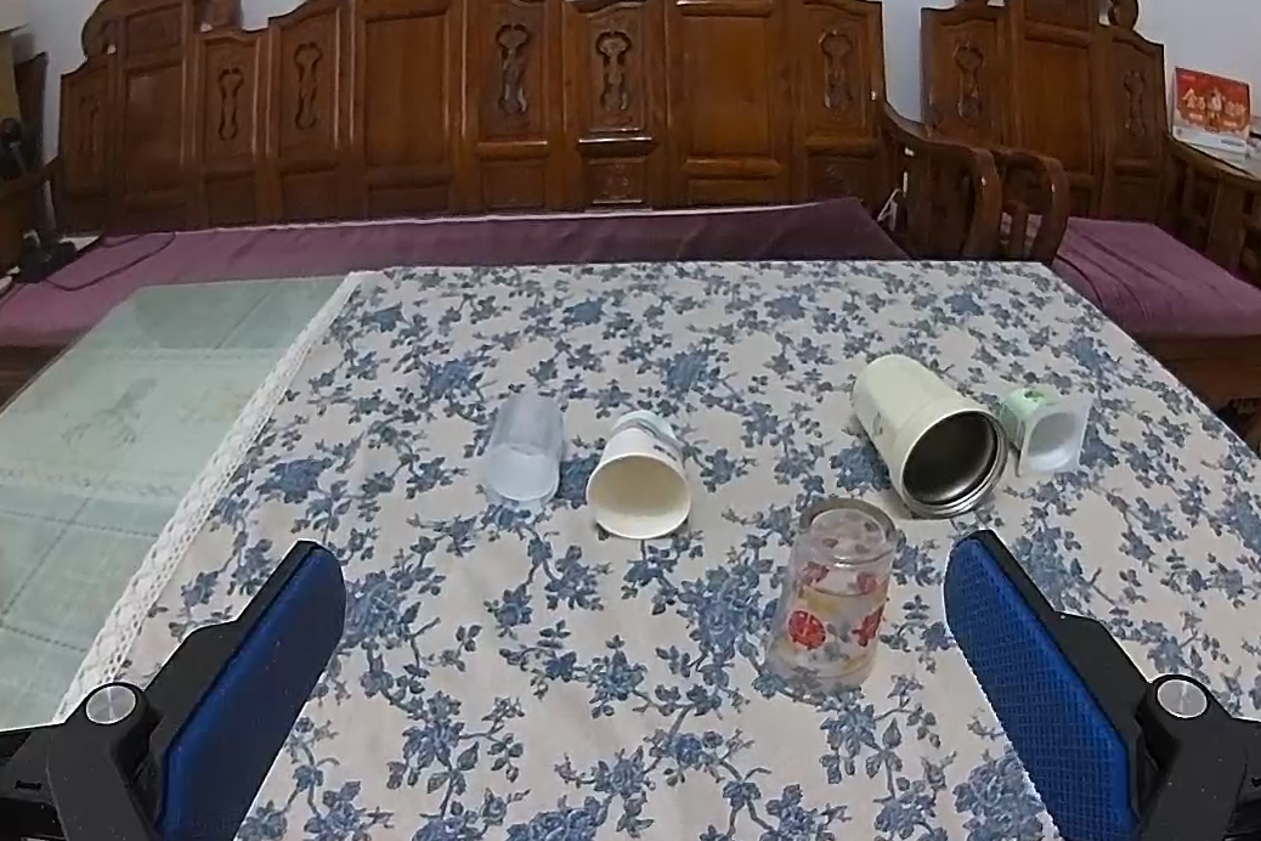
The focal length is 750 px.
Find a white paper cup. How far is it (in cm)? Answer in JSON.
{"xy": [637, 491], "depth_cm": 50.2}
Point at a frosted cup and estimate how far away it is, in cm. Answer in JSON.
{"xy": [529, 436], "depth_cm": 54.1}
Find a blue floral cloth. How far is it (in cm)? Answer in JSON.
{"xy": [542, 771], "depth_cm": 34.2}
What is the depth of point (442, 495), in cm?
55.4
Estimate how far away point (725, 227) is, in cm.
142.7
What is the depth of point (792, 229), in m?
1.434
